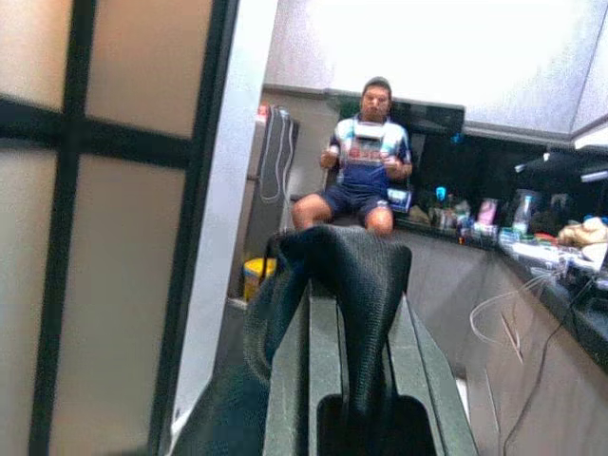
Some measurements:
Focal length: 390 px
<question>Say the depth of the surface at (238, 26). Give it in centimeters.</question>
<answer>104.9cm</answer>
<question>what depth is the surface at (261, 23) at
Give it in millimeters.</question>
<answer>1138mm</answer>
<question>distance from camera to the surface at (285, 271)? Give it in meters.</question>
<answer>0.099m</answer>
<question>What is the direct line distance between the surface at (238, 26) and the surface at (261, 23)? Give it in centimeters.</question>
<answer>11.7cm</answer>
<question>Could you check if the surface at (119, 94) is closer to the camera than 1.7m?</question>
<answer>yes</answer>
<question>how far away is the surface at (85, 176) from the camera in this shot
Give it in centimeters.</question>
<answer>87.9cm</answer>
